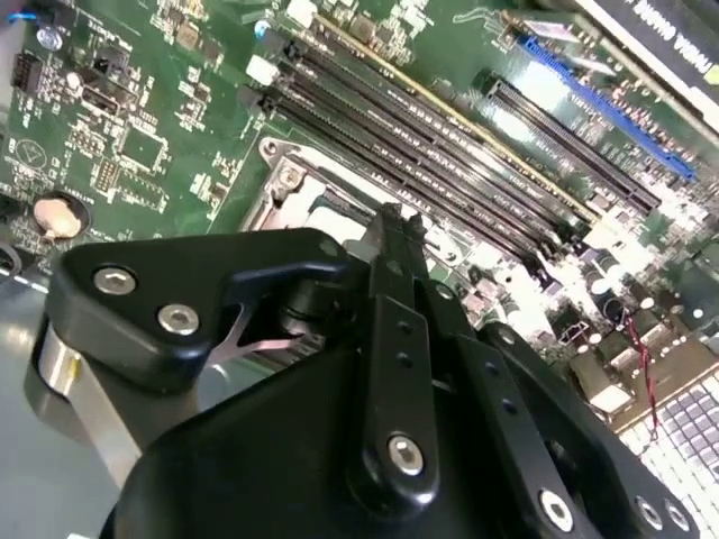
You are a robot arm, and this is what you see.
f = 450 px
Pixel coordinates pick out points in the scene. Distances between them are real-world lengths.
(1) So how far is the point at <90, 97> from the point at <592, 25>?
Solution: The distance is about 16.3cm.
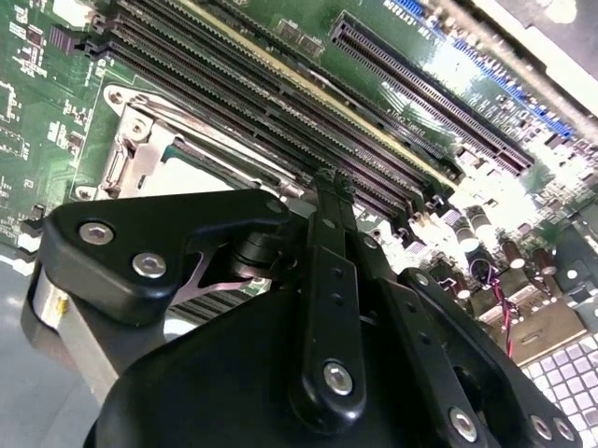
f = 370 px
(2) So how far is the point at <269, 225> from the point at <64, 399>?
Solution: The distance is about 14.6cm.
